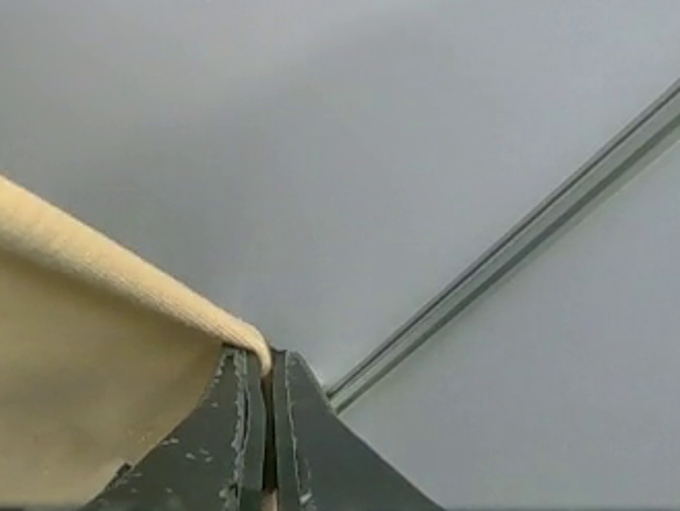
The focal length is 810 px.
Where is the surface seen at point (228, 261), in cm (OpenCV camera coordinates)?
(-12.9, 0.7, 92.1)

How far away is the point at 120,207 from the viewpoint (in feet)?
2.93

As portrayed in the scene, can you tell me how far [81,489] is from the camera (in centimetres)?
15.5

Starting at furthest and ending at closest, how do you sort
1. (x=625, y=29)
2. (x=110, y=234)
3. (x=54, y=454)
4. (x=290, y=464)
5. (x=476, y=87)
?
(x=110, y=234)
(x=476, y=87)
(x=625, y=29)
(x=54, y=454)
(x=290, y=464)

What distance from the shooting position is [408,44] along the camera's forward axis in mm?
713

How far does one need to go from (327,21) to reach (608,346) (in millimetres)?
378

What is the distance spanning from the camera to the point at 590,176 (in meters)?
0.76

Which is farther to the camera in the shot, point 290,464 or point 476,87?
point 476,87

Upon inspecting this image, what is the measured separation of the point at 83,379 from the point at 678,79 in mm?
662

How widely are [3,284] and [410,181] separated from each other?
2.249 ft

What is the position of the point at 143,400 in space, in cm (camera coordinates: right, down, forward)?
(-3.8, 2.8, 15.2)

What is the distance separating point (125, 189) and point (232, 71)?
204 millimetres

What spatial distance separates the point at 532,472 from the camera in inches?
30.53

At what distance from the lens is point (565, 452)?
0.75 metres

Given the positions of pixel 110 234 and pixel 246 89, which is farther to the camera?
pixel 110 234

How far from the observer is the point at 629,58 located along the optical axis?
0.69 m

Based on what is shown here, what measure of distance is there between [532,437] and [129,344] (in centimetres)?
68.8

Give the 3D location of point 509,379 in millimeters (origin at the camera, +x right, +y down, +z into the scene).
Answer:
(165, 122, 811)

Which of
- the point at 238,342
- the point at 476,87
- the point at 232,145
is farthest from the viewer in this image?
the point at 232,145

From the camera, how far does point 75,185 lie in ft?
2.88

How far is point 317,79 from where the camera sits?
0.75 m

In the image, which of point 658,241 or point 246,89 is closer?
point 658,241

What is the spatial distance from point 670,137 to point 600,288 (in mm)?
144
